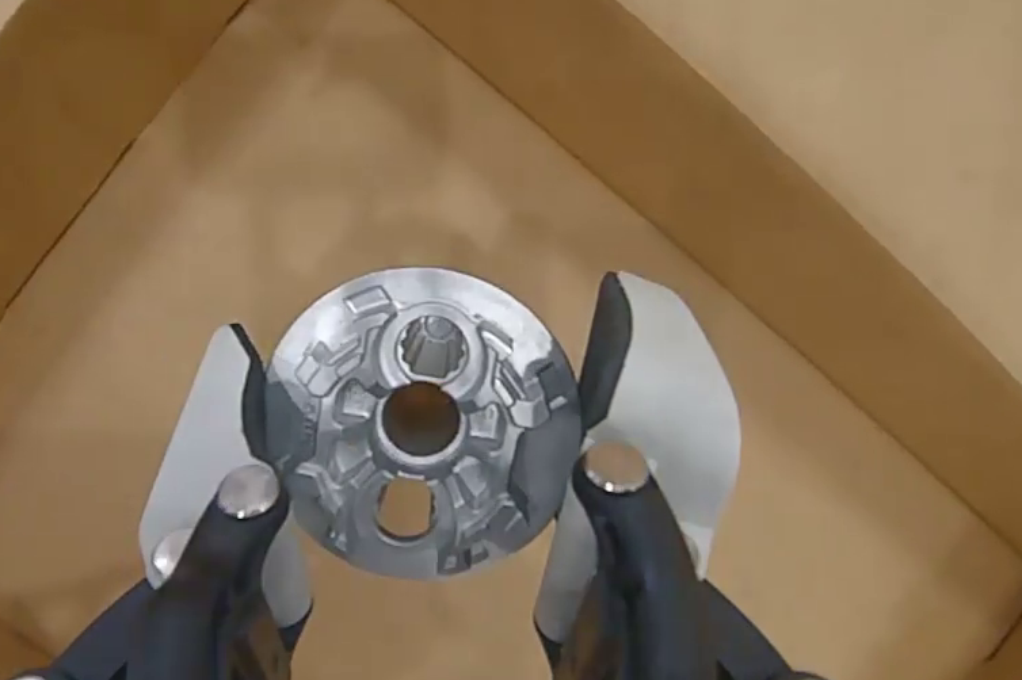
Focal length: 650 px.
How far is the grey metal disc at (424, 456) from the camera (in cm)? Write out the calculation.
Actual size ≈ 5.3 cm
Edges: (424, 268), (424, 577)
Size in pixels = 577 − 268 = 309 px
Distance from the camera = focal length × actual size / size in pixels = 650 × 5.3 / 309 = 11.1 cm
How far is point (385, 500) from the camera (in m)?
0.120
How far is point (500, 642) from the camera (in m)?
0.193
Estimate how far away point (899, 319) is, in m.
0.138
